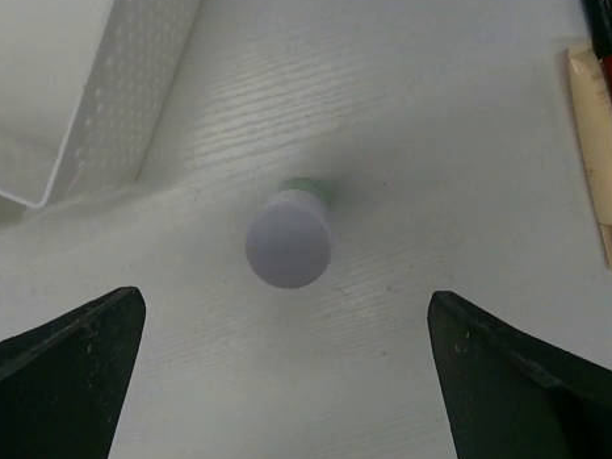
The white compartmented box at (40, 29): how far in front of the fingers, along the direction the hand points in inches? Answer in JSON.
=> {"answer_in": 6.8}
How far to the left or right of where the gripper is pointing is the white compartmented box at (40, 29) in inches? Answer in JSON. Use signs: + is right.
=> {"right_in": -5.3}
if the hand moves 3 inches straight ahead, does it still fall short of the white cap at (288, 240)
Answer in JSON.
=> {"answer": false}
